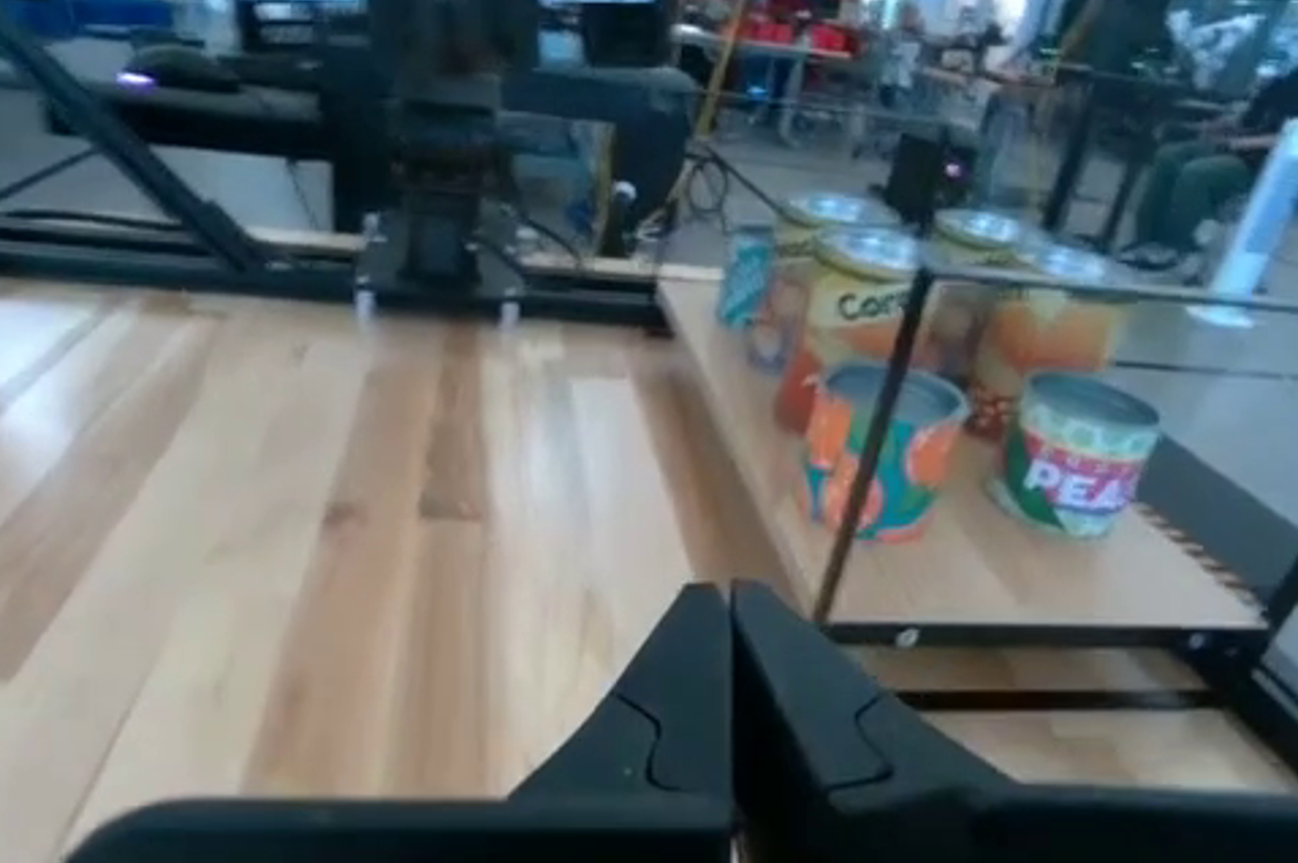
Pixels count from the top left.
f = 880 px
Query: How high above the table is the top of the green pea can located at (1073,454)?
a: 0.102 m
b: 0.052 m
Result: a
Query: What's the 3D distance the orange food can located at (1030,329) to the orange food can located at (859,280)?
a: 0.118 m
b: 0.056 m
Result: a
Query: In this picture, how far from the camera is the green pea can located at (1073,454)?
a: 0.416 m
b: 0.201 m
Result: a
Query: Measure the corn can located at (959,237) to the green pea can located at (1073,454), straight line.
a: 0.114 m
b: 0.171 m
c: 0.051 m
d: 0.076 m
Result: b
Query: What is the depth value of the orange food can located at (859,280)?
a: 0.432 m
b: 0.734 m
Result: a
